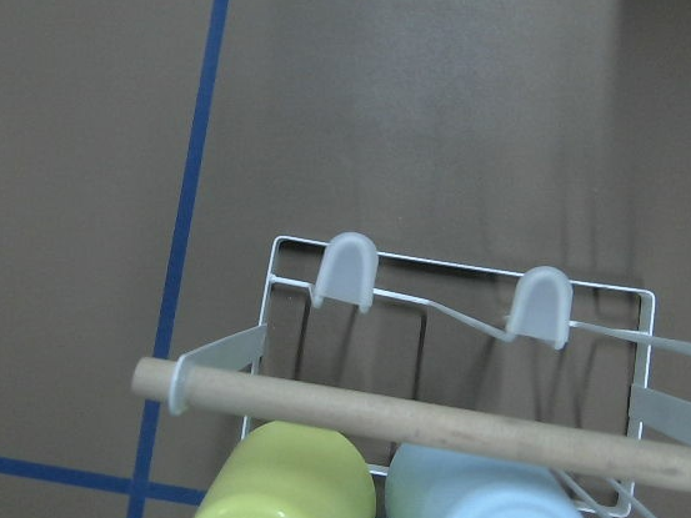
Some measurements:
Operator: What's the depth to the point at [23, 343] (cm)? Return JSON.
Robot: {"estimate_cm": 36.3}
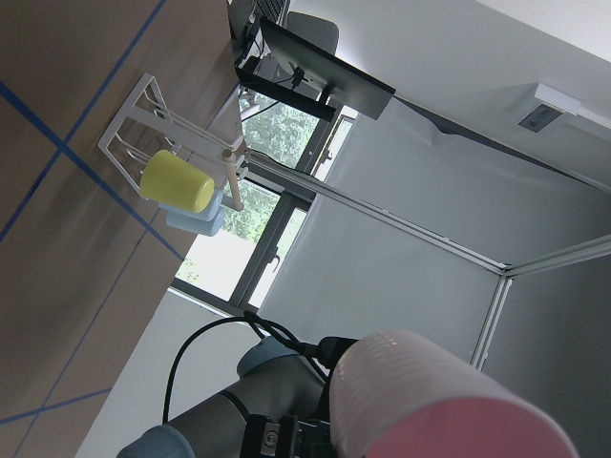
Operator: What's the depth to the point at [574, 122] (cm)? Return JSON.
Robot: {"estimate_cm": 245.2}
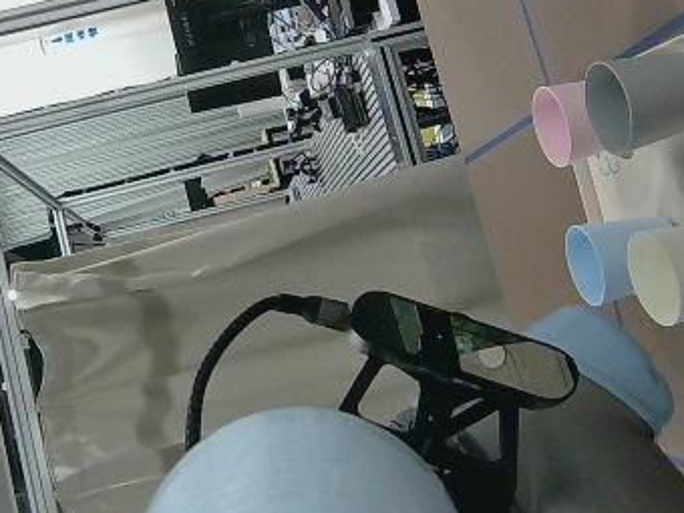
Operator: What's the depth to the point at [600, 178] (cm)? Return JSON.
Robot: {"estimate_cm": 100.2}
